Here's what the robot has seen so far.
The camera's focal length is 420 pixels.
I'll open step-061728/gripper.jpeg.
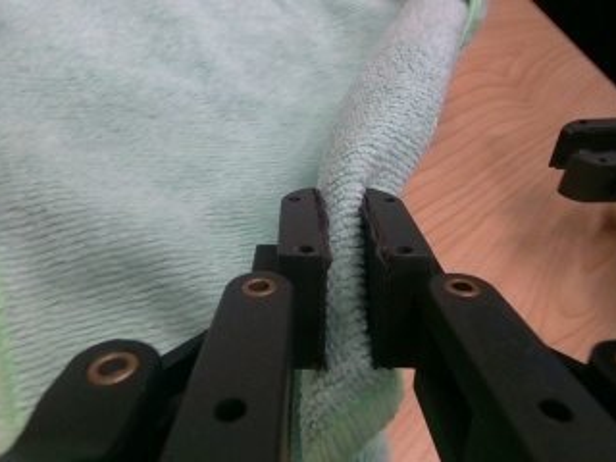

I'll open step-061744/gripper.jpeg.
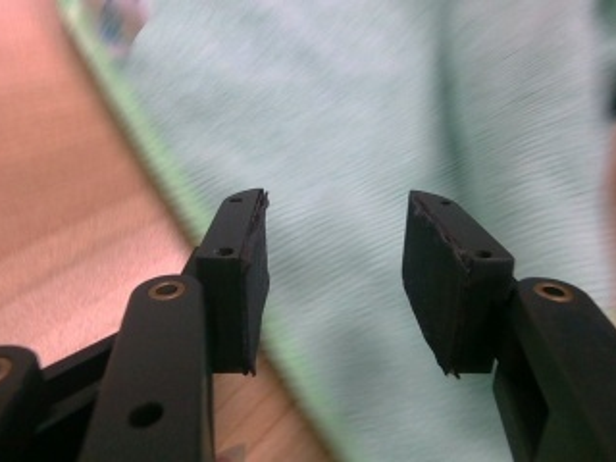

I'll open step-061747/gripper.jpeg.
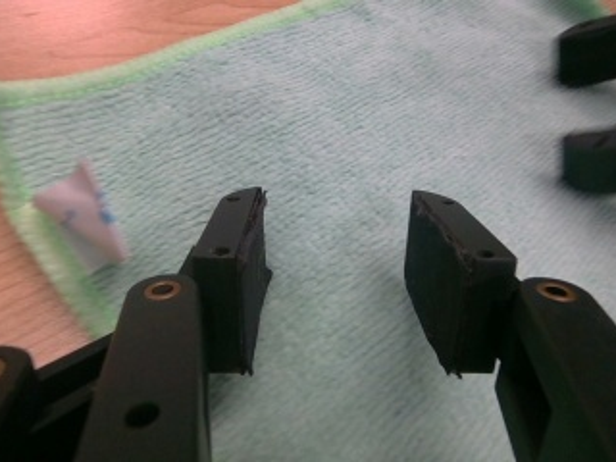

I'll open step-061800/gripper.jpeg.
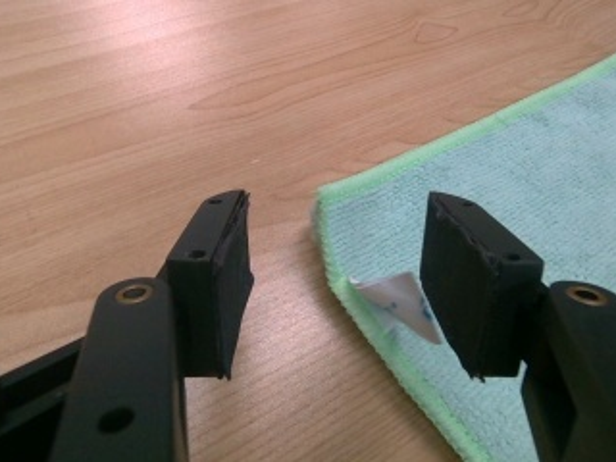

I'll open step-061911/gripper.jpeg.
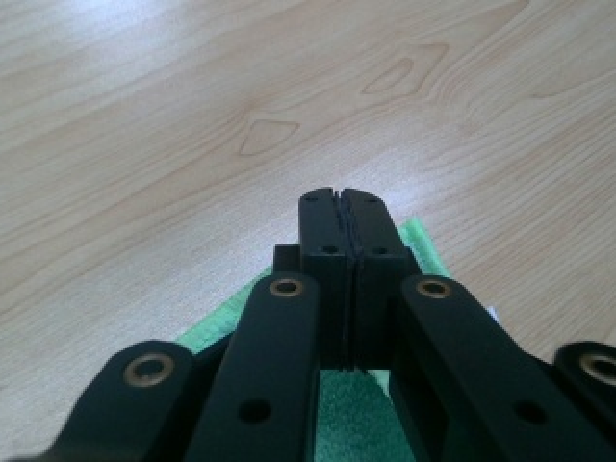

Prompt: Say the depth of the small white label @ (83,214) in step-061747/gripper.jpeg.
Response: 103 mm.

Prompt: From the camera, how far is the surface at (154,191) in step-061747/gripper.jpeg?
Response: 114 mm.

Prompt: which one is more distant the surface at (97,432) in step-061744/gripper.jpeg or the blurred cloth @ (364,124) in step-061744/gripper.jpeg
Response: The blurred cloth @ (364,124) in step-061744/gripper.jpeg.

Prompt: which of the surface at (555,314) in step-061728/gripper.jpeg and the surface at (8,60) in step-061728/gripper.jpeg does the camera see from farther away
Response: The surface at (555,314) in step-061728/gripper.jpeg.

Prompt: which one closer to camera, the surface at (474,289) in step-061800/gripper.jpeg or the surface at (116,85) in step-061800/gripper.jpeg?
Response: The surface at (474,289) in step-061800/gripper.jpeg.

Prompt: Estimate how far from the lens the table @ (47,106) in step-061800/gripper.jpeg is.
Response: 166 mm.

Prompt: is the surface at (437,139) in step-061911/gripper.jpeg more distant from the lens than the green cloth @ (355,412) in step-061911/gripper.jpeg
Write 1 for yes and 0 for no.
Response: 1

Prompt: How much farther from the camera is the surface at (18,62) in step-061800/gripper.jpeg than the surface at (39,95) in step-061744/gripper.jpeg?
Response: 45 mm.

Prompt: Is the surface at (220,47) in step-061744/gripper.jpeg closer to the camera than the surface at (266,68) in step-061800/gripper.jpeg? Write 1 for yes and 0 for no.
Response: 1

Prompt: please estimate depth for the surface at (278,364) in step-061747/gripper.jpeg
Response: 100 mm.

